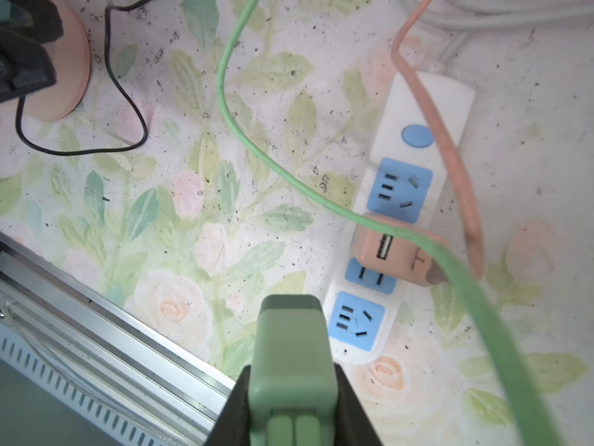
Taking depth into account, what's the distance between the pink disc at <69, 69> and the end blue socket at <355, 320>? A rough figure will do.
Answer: 12 inches
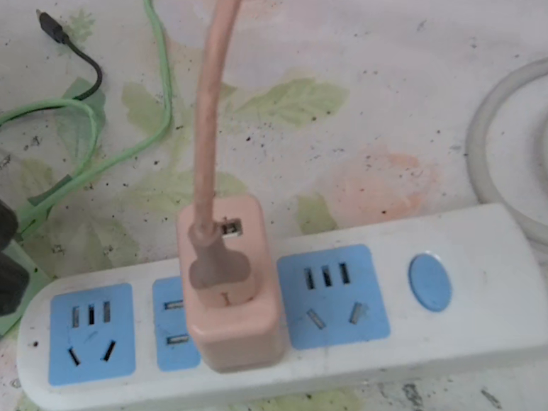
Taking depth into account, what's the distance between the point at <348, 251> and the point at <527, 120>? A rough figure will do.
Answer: 5 inches
